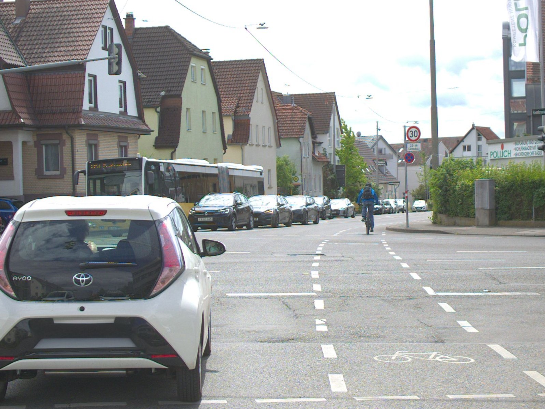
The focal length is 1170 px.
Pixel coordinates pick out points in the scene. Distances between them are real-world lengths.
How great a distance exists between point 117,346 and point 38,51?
47815 millimetres

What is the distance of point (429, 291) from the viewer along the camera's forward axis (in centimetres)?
1718

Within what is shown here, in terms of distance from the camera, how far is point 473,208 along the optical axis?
4121cm

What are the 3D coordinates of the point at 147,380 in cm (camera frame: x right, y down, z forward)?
(-81, 113, 757)

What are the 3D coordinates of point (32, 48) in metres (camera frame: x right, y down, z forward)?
(-11.14, -7.21, 54.01)

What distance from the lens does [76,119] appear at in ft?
170

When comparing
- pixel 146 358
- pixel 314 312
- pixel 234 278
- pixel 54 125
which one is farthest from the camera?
pixel 54 125

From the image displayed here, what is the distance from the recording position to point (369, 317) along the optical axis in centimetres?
1406

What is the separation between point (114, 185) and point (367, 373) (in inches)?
1447

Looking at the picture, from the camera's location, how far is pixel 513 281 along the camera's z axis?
61.2 feet

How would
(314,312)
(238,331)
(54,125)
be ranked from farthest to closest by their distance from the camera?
(54,125)
(314,312)
(238,331)

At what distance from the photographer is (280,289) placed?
1725cm

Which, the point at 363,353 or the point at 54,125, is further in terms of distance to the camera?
the point at 54,125

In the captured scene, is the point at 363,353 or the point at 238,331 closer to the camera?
the point at 363,353

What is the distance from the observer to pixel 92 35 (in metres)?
53.8

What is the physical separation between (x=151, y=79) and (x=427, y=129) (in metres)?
20.5

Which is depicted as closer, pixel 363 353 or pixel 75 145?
pixel 363 353

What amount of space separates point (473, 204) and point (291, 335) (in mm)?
29651

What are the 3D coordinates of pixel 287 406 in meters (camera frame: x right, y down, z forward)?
(0.10, 1.43, 8.32)

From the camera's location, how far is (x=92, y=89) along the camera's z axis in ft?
171

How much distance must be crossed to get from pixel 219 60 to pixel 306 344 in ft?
197

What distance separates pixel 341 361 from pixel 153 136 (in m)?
55.5

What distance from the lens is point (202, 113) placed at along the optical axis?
6782 cm
